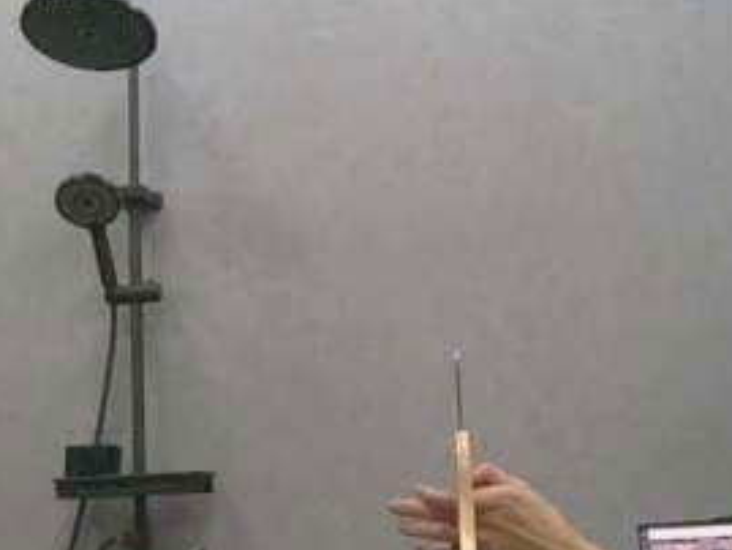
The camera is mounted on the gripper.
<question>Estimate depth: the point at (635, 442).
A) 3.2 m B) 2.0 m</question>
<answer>B) 2.0 m</answer>
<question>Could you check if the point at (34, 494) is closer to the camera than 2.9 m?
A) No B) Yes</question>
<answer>B) Yes</answer>
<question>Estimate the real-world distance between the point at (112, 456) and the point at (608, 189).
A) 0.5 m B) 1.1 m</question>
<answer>B) 1.1 m</answer>
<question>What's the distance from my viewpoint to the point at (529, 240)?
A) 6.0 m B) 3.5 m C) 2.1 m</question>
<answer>C) 2.1 m</answer>
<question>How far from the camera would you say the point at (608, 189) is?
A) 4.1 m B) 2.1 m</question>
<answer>B) 2.1 m</answer>
